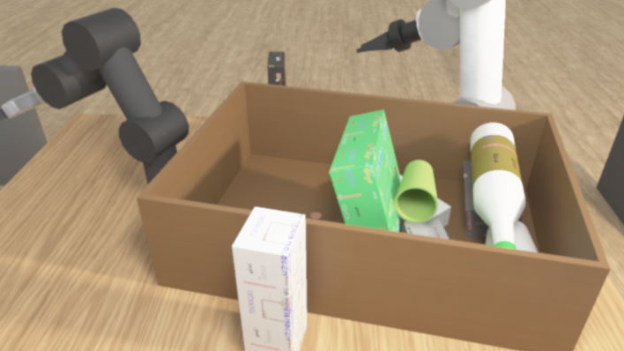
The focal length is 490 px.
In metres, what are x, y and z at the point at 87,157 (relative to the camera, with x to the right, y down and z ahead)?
(-0.484, -0.040, 1.074)

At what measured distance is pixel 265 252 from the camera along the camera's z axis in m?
0.536

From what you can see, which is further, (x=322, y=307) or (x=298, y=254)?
(x=322, y=307)

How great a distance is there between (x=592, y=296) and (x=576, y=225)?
107mm

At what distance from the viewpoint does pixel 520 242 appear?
0.708 metres

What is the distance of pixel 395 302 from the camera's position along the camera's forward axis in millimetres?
667

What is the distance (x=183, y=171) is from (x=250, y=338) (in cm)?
28.7

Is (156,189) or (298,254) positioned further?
(156,189)

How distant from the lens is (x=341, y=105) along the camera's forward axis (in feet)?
3.137

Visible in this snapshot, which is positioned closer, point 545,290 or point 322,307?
point 545,290

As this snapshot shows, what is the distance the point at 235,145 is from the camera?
98.2cm

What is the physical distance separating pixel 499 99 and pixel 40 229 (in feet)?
2.968

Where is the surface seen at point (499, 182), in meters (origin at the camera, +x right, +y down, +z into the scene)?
(0.283, 0.011, 0.726)

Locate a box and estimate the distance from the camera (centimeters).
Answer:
[271,286], 56.4 centimeters

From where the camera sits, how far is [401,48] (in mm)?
1105

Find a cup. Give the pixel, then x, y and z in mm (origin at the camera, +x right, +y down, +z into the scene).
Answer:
(417,199), at (172, 40, 792)

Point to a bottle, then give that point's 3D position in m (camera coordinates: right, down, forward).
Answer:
(496, 182), at (0.280, 0.010, 0.730)

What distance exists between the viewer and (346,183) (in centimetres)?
65.2

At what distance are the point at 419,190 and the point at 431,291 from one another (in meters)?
0.216

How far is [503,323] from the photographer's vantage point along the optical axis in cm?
64.1
